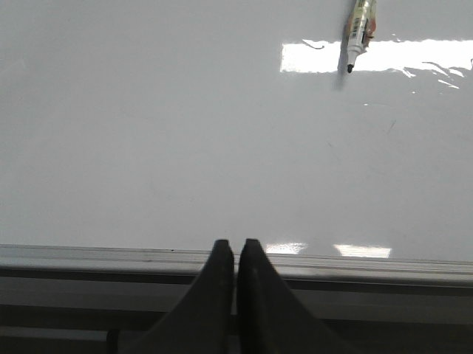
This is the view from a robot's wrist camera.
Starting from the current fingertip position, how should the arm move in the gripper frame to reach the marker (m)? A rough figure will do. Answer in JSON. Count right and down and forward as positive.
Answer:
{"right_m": 0.13, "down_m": -0.07, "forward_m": 0.28}
